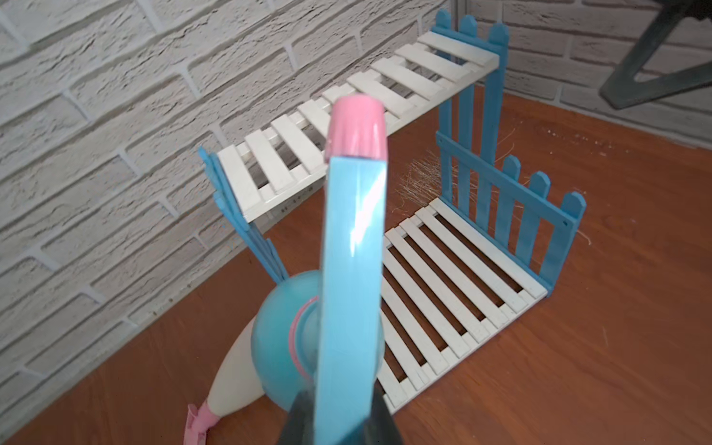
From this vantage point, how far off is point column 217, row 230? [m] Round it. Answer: 0.61 m.
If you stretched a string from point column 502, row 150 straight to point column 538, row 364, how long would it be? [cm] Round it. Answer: 36 cm.
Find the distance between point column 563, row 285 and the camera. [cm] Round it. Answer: 44 cm.
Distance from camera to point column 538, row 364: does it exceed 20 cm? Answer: Yes.
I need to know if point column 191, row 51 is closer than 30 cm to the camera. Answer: No.
